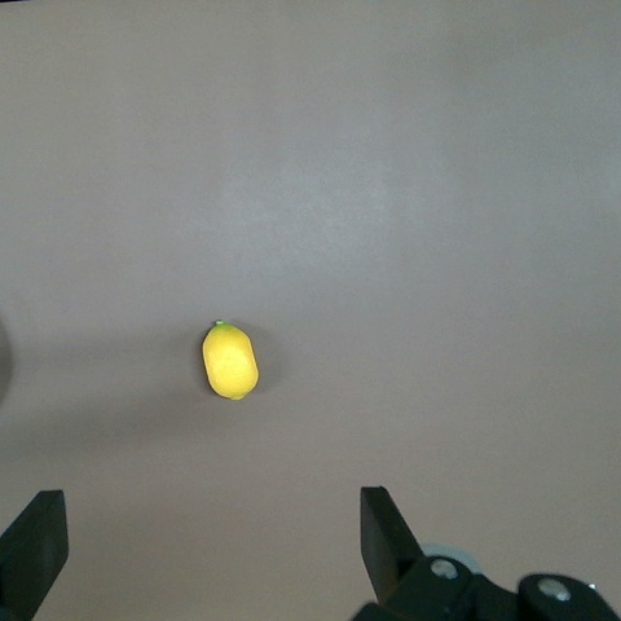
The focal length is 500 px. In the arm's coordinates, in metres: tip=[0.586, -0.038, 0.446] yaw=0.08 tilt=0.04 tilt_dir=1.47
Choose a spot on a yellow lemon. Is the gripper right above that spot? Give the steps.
Yellow lemon: at (230, 360)
Going straight down, the gripper lands at: (231, 340)
Offset right in the picture ≈ -0.001 m
Offset up in the picture ≈ -0.021 m
Picture right, in the arm's axes = (cos(yaw), sin(yaw)) = (cos(0.08), sin(0.08)) = (0.997, 0.080)
Picture up, in the arm's axes = (-sin(yaw), cos(yaw)) = (-0.080, 0.997)
Move = offset right · picture right + offset up · picture up = -0.001 · (0.997, 0.080) + (-0.021) · (-0.080, 0.997) = (0.001, -0.021) m
Goal = tip + move = (0.586, -0.038) + (0.001, -0.021) = (0.587, -0.059) m
Distance to move = √(0.001² + (-0.021)²) = 0.021 m
Lined up (within 0.02 m)? 0.021 ≥ 0.02, so no
